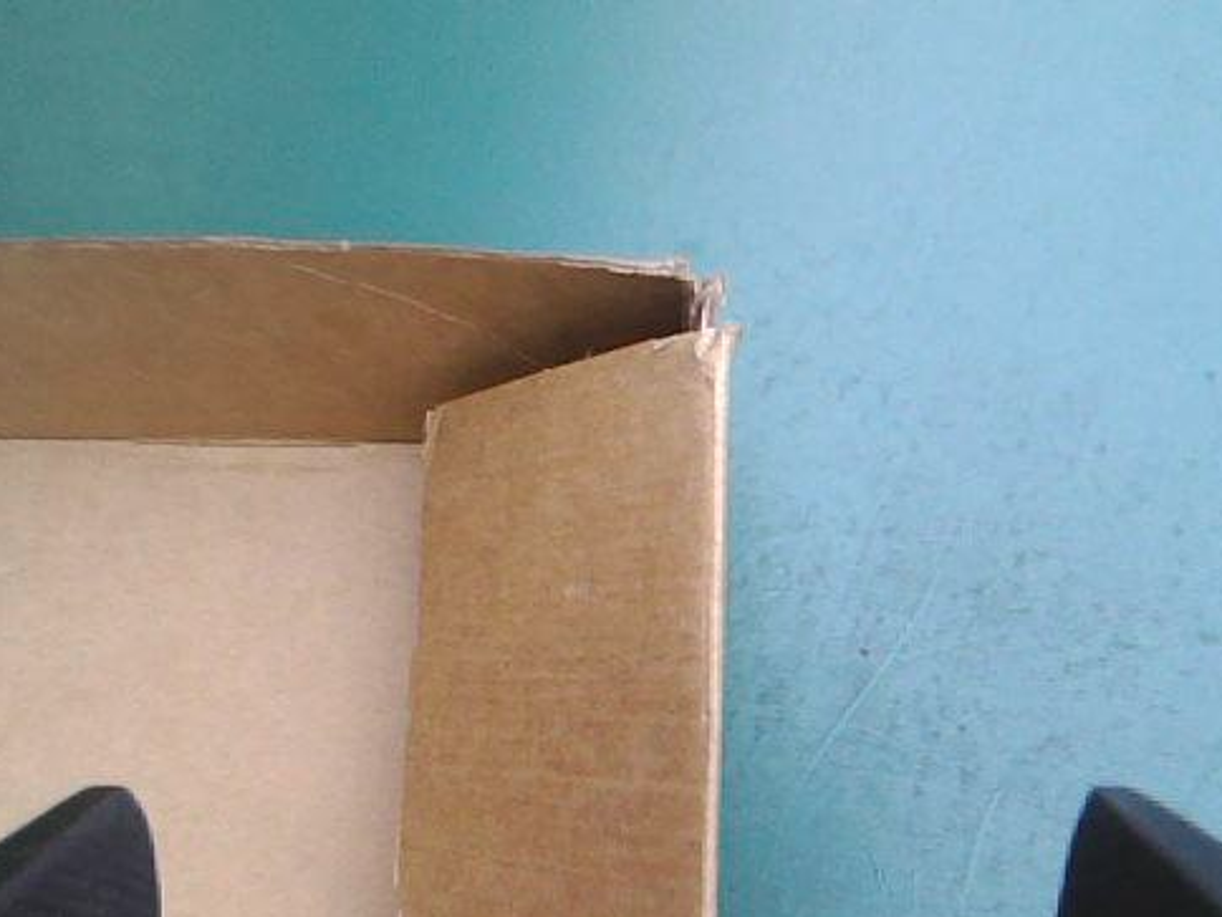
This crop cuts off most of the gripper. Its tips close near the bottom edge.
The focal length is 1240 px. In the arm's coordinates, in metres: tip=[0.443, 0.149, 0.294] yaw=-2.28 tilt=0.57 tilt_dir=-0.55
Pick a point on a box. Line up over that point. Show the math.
Box: pixel (321, 544)
Spot straight below the gripper: (668, 832)
Offset right in the picture ≈ -0.098 m
Offset up in the picture ≈ 0.076 m
Picture right, in the arm's axes = (cos(yaw), sin(yaw)) = (cos(-2.28), sin(-2.28)) = (-0.651, -0.759)
Picture up, in the arm's axes = (-sin(yaw), cos(yaw)) = (0.759, -0.651)
Move = offset right * picture right + offset up * picture up = -0.098 * (-0.651, -0.759) + 0.076 * (0.759, -0.651) = (0.121, 0.025) m
Target = tip + move = (0.443, 0.149) + (0.121, 0.025) = (0.564, 0.174) m
Length of the move = sqrt(0.121^2 + 0.025^2) = 0.124 m
Lined up before moving (within 0.02 m)? 0.124 >= 0.02, so no
